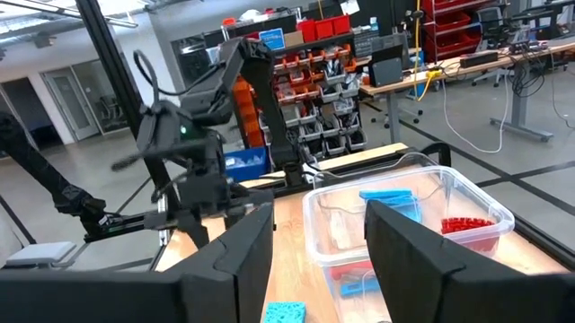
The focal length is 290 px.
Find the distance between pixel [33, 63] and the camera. 4.56 m
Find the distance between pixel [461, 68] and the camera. 2.24 m
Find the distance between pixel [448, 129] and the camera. 3.10 m
